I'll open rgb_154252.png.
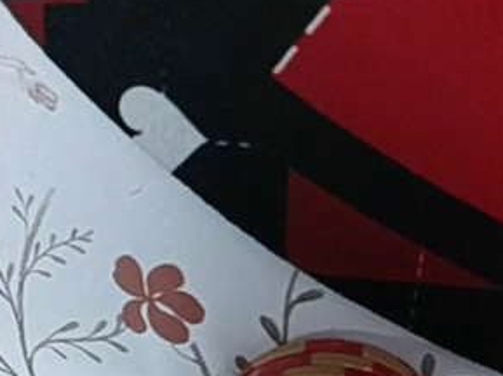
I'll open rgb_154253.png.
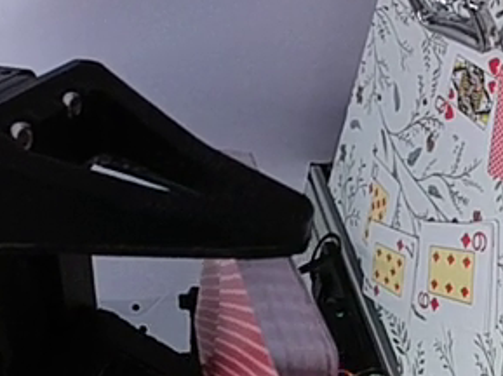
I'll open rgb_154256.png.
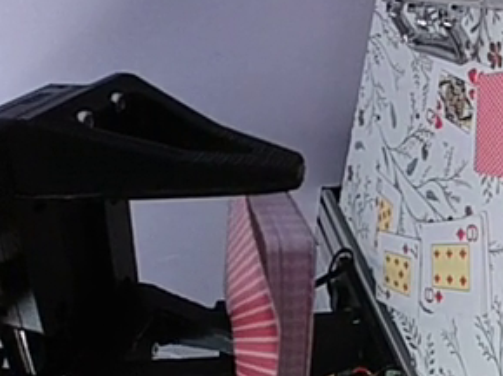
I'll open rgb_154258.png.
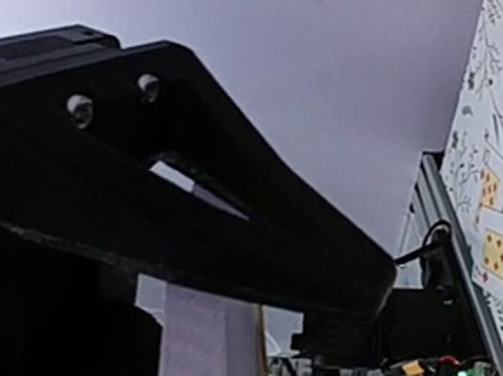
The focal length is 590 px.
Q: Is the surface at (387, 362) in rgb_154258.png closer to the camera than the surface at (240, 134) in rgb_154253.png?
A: yes
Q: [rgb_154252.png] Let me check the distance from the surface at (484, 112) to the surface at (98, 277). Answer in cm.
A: ~7.5 cm
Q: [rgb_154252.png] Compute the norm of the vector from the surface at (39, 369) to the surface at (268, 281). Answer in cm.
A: ~6.0 cm
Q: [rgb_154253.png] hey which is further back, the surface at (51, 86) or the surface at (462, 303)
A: the surface at (462, 303)
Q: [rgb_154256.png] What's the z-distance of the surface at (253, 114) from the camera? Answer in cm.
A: ~66.8 cm
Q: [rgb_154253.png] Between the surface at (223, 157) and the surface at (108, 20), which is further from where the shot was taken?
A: the surface at (108, 20)
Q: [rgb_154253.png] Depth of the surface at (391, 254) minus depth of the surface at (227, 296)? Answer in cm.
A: ~32.0 cm
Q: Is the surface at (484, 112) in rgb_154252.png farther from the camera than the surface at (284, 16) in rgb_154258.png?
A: no
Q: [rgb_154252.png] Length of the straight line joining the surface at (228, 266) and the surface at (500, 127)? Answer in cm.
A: ~5.1 cm
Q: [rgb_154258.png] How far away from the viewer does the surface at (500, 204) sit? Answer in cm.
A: ~42.4 cm
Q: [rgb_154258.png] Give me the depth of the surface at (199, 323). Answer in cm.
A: ~8.9 cm
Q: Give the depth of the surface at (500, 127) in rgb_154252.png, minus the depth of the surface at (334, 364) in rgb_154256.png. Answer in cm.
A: -42.8 cm
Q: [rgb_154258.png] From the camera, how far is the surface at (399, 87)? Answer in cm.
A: ~60.9 cm
